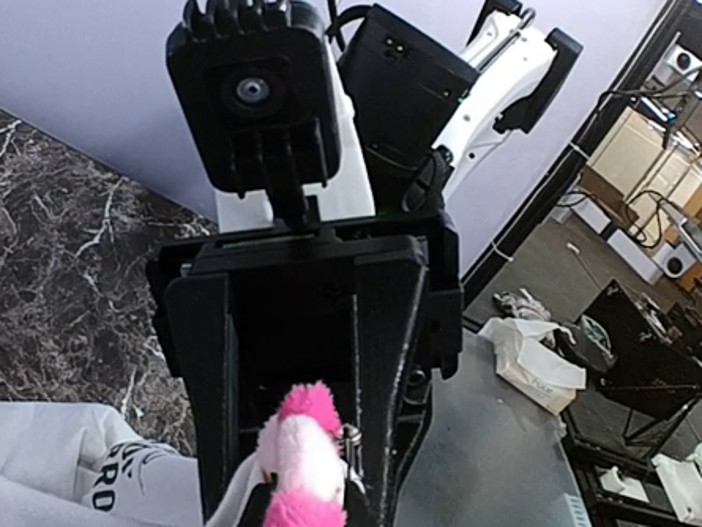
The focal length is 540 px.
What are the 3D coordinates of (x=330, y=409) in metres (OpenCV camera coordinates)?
(-0.003, 0.027, 0.098)

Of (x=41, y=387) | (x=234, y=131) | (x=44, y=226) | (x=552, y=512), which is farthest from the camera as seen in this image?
(x=552, y=512)

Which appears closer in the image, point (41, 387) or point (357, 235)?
point (357, 235)

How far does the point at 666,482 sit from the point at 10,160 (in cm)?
120.8

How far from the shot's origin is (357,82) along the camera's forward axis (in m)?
0.215

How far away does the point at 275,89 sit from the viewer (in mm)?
118

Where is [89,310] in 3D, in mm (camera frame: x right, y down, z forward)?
(-253, 49, 483)

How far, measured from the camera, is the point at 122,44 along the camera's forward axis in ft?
2.147

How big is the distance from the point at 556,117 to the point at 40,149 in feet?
2.365

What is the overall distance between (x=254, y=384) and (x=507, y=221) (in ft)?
2.356

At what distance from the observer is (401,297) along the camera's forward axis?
0.141 metres

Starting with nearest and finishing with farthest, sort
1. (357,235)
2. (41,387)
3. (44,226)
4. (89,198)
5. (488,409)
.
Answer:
1. (357,235)
2. (41,387)
3. (44,226)
4. (89,198)
5. (488,409)

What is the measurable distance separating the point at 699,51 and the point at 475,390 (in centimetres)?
61.2

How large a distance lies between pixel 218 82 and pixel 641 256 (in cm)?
77.4

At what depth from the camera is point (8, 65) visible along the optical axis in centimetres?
65.4

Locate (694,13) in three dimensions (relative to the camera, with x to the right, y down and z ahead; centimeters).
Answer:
(51.9, -34.8, 62.9)

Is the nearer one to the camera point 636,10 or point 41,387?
point 41,387

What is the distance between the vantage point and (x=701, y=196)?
3814 millimetres

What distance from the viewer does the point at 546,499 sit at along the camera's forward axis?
2.236 feet

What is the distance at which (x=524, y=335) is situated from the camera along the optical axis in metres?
0.871

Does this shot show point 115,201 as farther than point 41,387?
Yes

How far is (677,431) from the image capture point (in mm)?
3443

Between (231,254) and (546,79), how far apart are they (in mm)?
362
